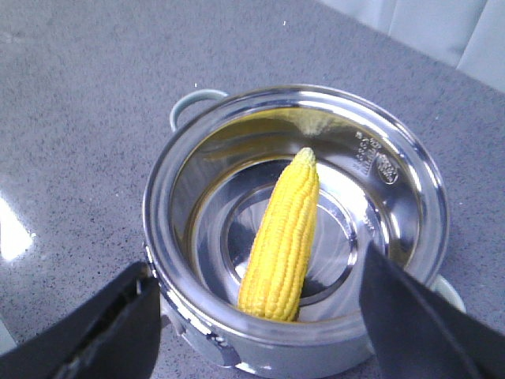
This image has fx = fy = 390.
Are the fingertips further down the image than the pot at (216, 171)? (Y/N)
Y.

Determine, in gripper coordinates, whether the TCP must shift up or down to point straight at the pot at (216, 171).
down

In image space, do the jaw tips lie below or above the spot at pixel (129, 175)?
Below.

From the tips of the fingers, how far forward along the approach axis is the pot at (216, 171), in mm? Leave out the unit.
271

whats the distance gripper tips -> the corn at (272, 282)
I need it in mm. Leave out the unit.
191

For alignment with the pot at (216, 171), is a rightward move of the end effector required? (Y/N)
N.

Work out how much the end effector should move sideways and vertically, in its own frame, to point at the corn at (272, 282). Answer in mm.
right by 13, then down by 109

